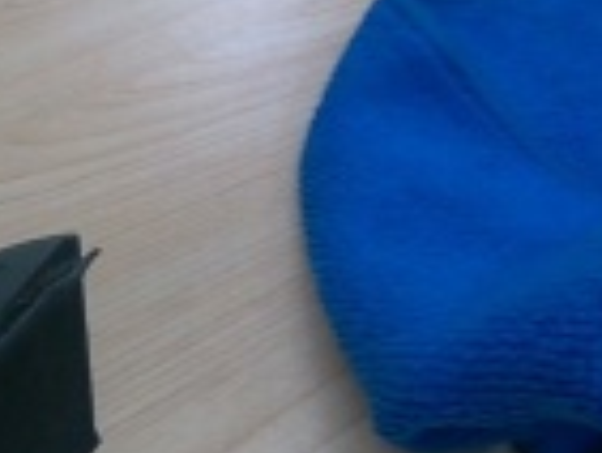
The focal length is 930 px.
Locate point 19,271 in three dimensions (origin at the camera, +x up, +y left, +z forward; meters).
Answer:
(-0.004, 0.027, 0.091)

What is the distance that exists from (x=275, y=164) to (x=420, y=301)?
67 mm

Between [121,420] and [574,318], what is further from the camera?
[121,420]

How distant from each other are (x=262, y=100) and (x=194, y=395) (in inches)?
3.52

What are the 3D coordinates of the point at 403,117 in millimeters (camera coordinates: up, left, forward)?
(26, -25, 225)

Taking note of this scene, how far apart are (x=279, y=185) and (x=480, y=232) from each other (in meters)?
0.053

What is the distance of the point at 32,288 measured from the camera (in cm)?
8.9

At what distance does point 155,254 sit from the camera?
21.1 centimetres

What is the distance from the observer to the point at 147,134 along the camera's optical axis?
23.5cm

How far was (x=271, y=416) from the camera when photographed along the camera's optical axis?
0.606 ft

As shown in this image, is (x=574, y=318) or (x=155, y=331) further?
(x=155, y=331)

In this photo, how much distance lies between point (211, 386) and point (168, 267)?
0.033 meters

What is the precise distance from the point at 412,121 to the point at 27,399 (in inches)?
6.10

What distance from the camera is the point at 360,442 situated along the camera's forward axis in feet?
0.596

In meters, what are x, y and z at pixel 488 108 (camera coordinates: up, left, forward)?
(0.029, -0.046, 0.228)

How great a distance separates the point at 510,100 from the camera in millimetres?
234

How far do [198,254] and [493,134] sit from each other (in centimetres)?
7.6

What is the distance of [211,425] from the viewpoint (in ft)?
0.600

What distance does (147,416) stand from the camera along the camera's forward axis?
18.4cm

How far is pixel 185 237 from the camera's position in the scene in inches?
8.43
